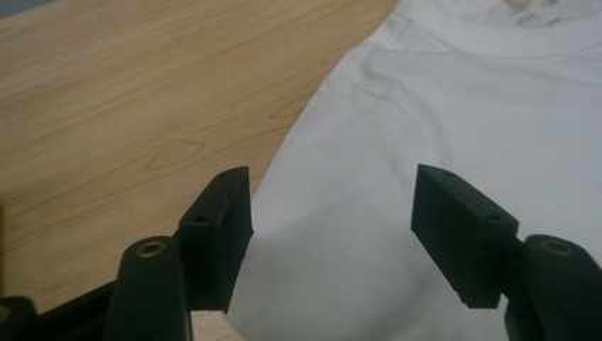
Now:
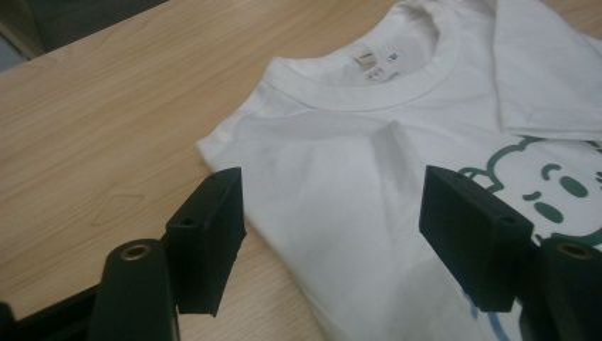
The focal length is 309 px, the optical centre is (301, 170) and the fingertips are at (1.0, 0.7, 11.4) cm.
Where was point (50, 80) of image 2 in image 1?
[113, 9]
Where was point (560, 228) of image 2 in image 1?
out of view
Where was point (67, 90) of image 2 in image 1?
[130, 21]
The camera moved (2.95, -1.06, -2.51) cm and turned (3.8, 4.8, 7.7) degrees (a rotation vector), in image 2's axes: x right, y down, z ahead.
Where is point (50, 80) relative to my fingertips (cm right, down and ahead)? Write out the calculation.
Match in image 1: (113, 9)
Lens distortion: small
Without the rotation = (113, 9) rotated by (-3.8, -4.8, -7.7) degrees = (62, 54)
Parallax in y = 54 - 80 = -26 px
Pixels from centre = 54 - 170 = -116 px
Depth = (focal length · move down - pixels from centre · move ahead) / parallax = (309 · (-1.06) - (-116) · (-2.51)) / (-26) = (-327.54 - 291.16) / (-26) = -618.7 / (-26) = 23.8 cm
Right of the camera ≈ -19.6 cm
Down from the camera ≈ -7.1 cm
From the fingertips = (right, down, depth) - fingertips = (-19.6, -7.1, 23.8) - (1.0, 0.7, 11.4) = (-20.6, -7.8, 12.4) cm
If I closed now, would that point be between the fingertips? no
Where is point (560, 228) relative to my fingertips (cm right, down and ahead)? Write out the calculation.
Match in image 1: out of view, so can't triangulate
Estimated depth ≈ 15.5 cm
Right of the camera = (x - centre x) · depth / focal length = (560 - 301) · 15.5 / 309 = 13.0 cm
Down from the camera = (y - centre y) · depth / focal length = (228 - 170) · 15.5 / 309 = 2.9 cm
From the fingertips = (right, down, depth) - fingertips = (13.0, 2.9, 15.5) - (1.0, 0.7, 11.4) = (12.0, 2.2, 4.1) cm
If I closed now, would that point be between the fingertips? no
